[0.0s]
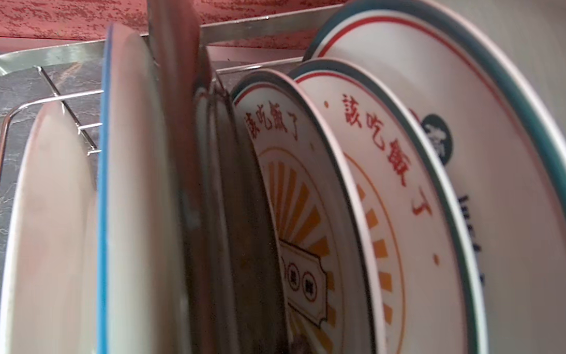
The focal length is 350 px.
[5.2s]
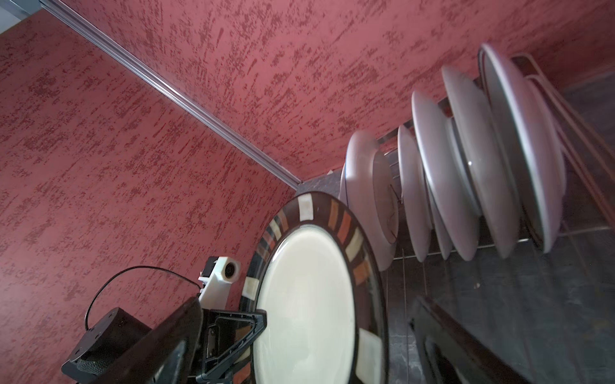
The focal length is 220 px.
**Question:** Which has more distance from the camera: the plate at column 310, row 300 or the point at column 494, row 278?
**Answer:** The point at column 494, row 278.

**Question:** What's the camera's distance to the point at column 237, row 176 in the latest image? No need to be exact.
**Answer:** 857 mm.

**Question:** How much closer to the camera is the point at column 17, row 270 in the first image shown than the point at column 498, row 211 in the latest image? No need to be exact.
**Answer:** 84 mm.

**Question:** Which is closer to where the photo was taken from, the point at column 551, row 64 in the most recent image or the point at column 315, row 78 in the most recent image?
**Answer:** The point at column 551, row 64 in the most recent image.

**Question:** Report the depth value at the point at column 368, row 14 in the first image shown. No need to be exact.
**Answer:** 132 mm.

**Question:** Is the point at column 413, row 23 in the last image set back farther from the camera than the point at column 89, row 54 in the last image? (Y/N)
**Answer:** N.

